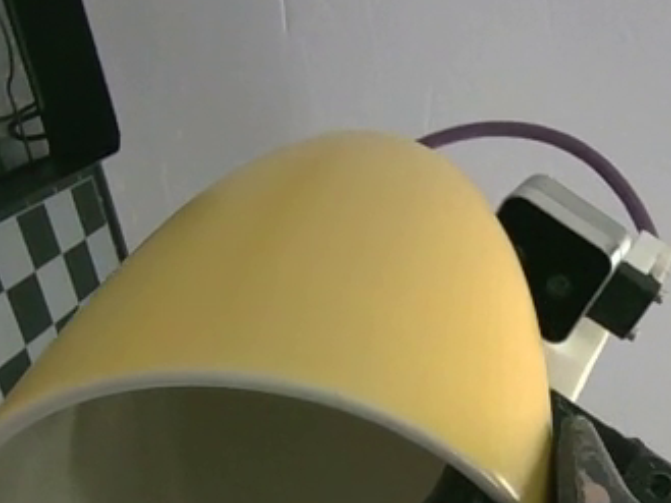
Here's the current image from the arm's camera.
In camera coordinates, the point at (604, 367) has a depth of 77.1 centimetres.
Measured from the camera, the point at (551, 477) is 11.3 centimetres away.
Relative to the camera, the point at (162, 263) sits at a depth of 12.7 centimetres.
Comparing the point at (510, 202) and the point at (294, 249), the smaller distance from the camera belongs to the point at (294, 249).
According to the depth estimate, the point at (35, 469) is 13.5 centimetres from the camera.
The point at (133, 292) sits 12.2 centimetres from the camera.
